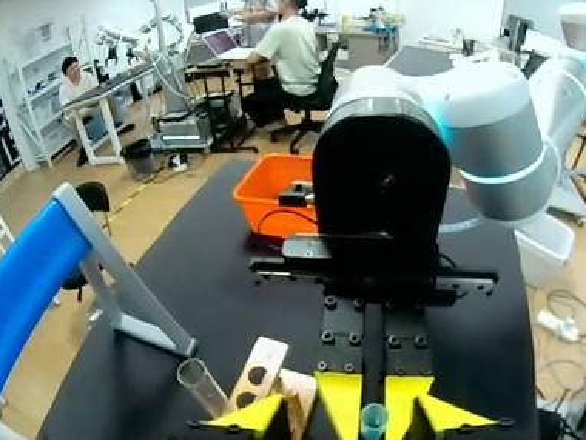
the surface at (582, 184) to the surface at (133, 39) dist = 391.5 cm.
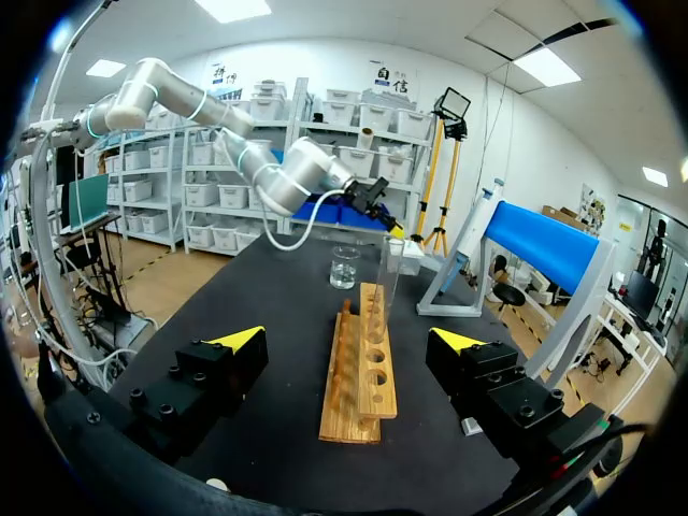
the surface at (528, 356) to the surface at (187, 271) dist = 310.2 cm.
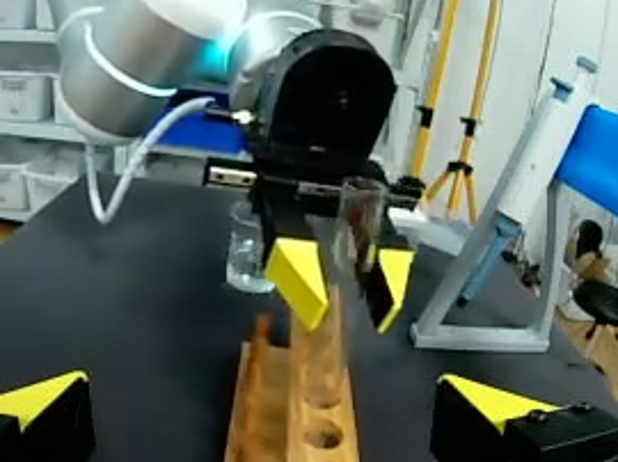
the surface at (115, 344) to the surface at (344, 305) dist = 25.4 cm.
